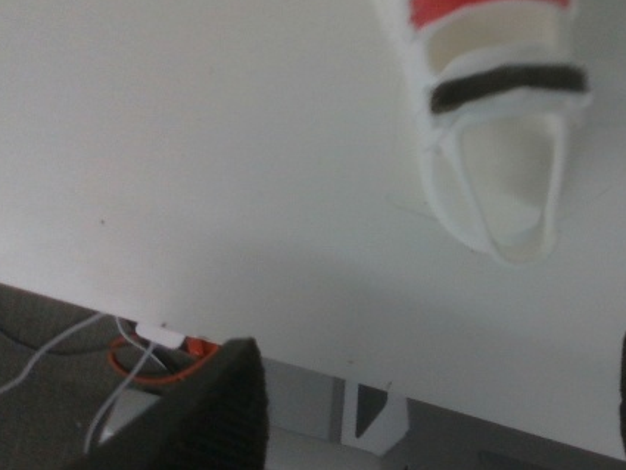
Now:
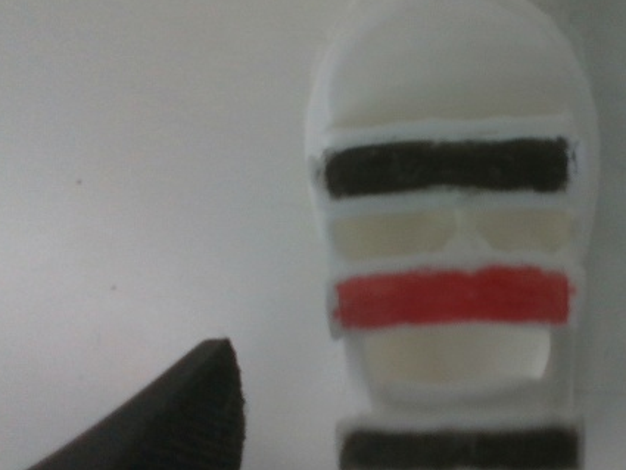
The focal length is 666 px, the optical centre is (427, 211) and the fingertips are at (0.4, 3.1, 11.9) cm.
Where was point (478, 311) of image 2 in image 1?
out of view
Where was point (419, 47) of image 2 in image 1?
out of view
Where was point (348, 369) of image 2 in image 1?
[424, 60]
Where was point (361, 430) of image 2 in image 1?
[443, 83]
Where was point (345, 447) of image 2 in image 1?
[432, 98]
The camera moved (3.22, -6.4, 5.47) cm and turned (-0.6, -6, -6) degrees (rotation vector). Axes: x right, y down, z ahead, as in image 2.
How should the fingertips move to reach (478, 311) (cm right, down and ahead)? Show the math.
Match in image 1: out of view, so can't triangulate
Estimated depth ≈ 9.6 cm
Right of the camera = (x - centre x) · depth / focal length = (478 - 427) · 9.6 / 666 = 0.7 cm
Down from the camera = (y - centre y) · depth / focal length = (311 - 211) · 9.6 / 666 = 1.4 cm
Offset = (right, down, depth) - fingertips = (0.7, 1.4, 9.6) - (0.4, 3.1, 11.9) = (0.3, -1.7, -2.3) cm
Is that point where the fingertips would close? no
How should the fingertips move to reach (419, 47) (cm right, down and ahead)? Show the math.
Match in image 1: out of view, so can't triangulate
Estimated depth ≈ 10.0 cm
Right of the camera = (x - centre x) · depth / focal length = (419 - 427) · 10.0 / 666 = -0.1 cm
Down from the camera = (y - centre y) · depth / focal length = (47 - 211) · 10.0 / 666 = -2.5 cm
Offset = (right, down, depth) - fingertips = (-0.1, -2.5, 10.0) - (0.4, 3.1, 11.9) = (-0.5, -5.6, -1.9) cm
Is that point where the fingertips would close? no
